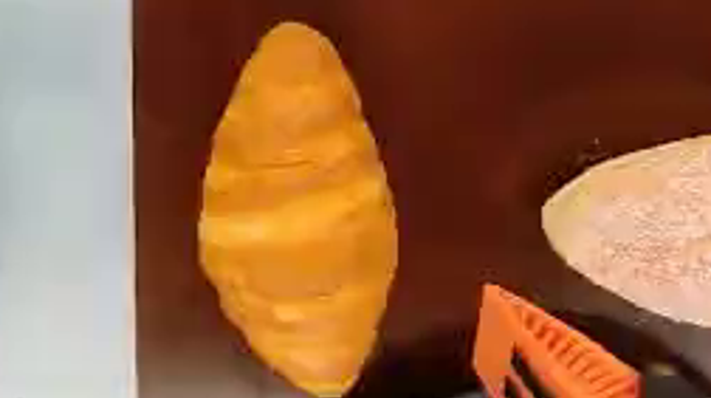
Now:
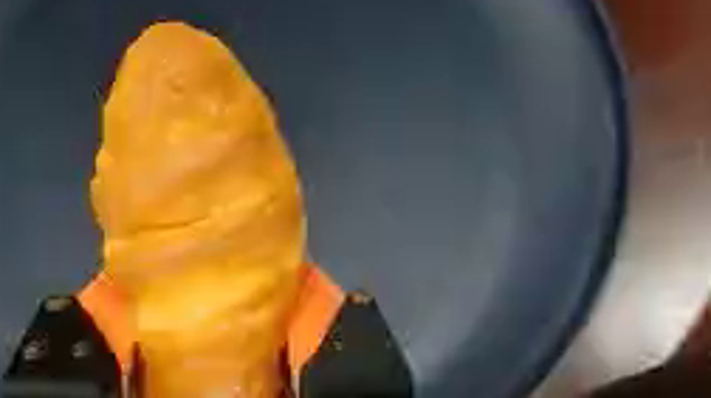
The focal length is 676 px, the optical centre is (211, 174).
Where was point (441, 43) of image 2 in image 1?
out of view
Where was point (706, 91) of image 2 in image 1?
out of view
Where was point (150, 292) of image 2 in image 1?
moved
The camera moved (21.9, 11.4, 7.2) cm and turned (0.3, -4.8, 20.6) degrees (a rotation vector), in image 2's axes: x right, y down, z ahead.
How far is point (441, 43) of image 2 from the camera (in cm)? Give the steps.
Match in image 1: out of view, so can't triangulate
Depth by eye ≈ 21.6 cm
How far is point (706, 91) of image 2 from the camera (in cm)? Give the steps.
Match in image 1: out of view, so can't triangulate
Depth by eye ≈ 23.7 cm
